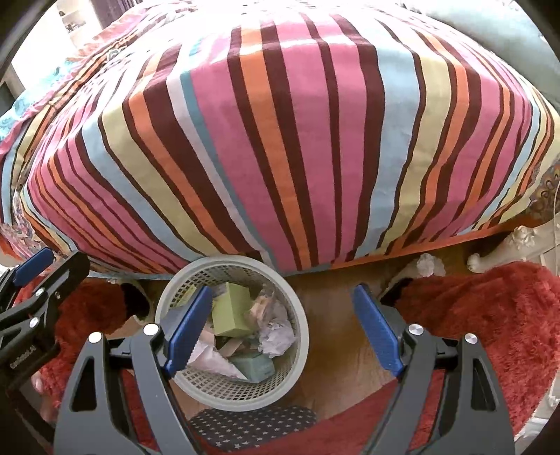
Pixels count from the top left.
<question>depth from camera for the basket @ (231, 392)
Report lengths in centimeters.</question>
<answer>26.7 cm</answer>
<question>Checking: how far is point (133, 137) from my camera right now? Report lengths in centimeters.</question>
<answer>13.6 cm</answer>
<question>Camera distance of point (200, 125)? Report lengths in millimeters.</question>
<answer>139 mm</answer>
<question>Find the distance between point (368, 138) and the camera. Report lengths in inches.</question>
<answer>6.1 in</answer>
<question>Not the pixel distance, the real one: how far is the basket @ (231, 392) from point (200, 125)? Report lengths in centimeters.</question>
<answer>36.0 cm</answer>
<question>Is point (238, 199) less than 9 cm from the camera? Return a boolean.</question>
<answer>false</answer>
